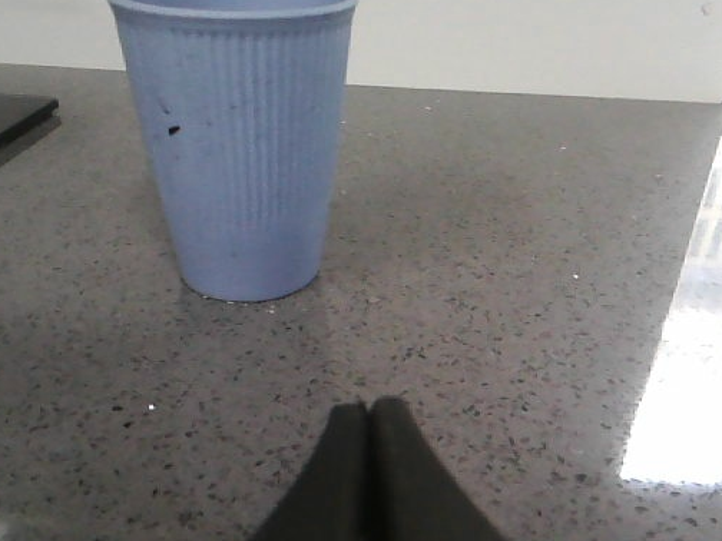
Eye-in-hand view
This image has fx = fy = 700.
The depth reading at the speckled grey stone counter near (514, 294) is 283 mm.
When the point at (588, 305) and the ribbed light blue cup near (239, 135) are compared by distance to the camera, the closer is the ribbed light blue cup near (239, 135).
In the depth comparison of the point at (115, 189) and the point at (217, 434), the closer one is the point at (217, 434).
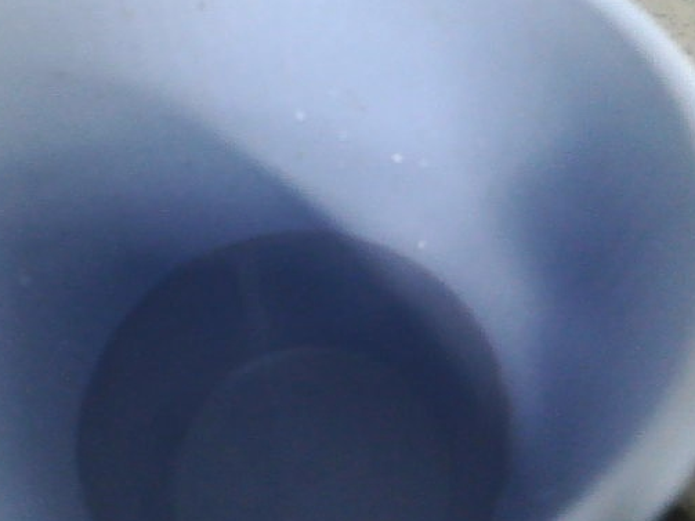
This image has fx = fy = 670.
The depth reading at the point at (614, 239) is 87 mm.
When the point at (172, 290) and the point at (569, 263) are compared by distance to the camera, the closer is the point at (569, 263).
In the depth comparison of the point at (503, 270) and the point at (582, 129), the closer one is the point at (582, 129).
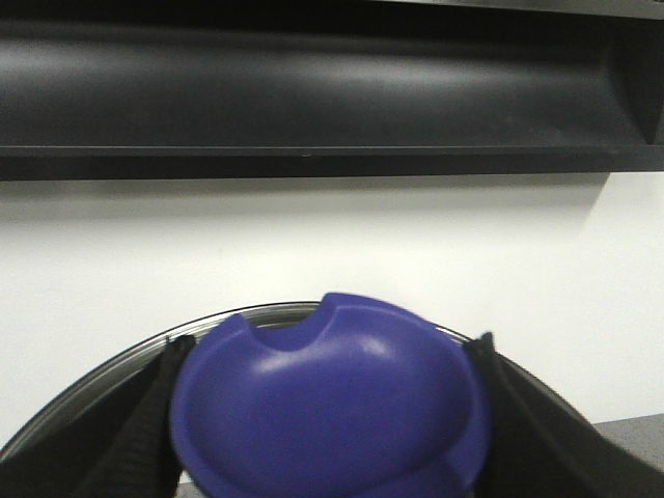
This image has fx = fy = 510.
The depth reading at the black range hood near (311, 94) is 380 mm.
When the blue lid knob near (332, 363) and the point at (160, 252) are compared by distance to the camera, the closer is the blue lid knob near (332, 363).
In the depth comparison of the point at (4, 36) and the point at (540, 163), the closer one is the point at (4, 36).
